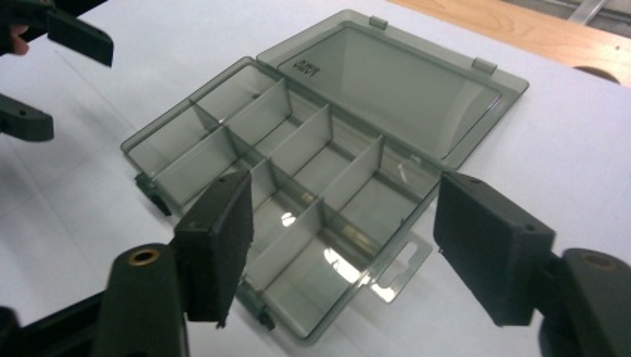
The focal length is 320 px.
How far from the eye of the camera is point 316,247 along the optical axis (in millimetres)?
223

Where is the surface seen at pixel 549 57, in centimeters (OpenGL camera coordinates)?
(23.8, 12.3, -32.5)

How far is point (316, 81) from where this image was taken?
30.8 cm

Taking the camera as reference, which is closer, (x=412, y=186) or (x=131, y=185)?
(x=412, y=186)

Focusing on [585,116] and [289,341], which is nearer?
[289,341]

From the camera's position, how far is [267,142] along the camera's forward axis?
28.0 centimetres

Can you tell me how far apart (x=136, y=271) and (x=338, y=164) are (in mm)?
206

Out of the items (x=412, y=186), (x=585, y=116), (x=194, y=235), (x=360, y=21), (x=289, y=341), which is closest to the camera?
(x=194, y=235)

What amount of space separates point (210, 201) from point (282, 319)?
0.342 ft

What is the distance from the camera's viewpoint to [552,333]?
6.5cm

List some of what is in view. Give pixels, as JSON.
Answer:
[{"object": "box", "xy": [298, 170]}]

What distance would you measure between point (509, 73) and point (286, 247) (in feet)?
0.839

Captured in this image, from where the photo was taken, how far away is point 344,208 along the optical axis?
236 mm

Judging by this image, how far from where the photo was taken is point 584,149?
0.244 metres

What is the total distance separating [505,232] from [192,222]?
0.227 feet

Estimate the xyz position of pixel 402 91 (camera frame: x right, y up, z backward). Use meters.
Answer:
(0.080, 0.079, -0.296)

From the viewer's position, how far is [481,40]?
32.1 cm

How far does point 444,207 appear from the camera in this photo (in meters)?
0.100
